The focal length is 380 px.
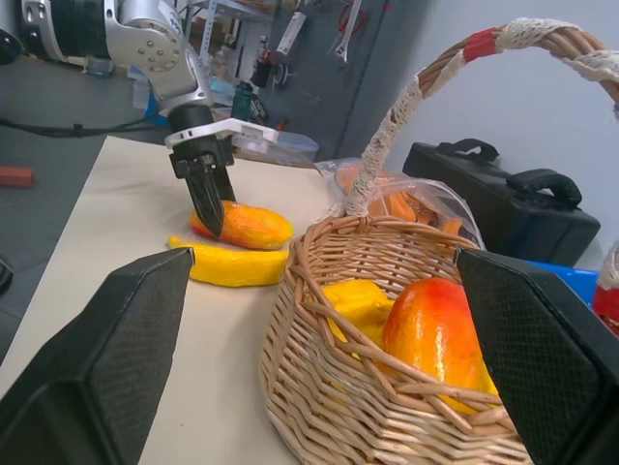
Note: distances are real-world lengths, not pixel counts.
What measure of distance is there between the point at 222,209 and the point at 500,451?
30.4 centimetres

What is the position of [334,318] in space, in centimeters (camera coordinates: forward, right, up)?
(19.5, 1.4, -4.5)

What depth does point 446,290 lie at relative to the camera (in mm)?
252

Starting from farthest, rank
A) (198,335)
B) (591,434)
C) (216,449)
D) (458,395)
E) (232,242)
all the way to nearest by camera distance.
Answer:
(232,242) → (198,335) → (216,449) → (458,395) → (591,434)

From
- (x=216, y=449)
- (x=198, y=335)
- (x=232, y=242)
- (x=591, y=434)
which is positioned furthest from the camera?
(x=232, y=242)

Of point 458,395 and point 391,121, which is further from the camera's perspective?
point 391,121

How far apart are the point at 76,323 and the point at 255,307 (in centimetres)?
29.7

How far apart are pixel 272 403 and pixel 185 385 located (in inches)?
2.57

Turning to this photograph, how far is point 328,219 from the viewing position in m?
0.296

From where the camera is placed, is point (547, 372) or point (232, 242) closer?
point (547, 372)

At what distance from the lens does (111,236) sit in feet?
1.231

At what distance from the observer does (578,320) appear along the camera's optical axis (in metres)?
0.063

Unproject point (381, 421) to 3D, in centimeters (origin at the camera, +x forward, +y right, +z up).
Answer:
(17.9, 3.6, -9.0)

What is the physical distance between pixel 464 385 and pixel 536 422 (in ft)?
0.465

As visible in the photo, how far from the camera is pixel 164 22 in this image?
1.079 ft

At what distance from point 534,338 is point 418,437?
0.135 meters

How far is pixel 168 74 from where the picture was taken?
36.4 centimetres

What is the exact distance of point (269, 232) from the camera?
16.09 inches

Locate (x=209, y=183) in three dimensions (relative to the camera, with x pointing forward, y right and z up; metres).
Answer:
(0.378, -0.096, 0.046)

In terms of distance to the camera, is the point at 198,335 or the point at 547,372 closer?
the point at 547,372

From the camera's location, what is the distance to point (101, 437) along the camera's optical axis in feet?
0.190

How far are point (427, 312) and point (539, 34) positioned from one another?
0.163 m

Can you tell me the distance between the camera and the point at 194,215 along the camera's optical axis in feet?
1.325
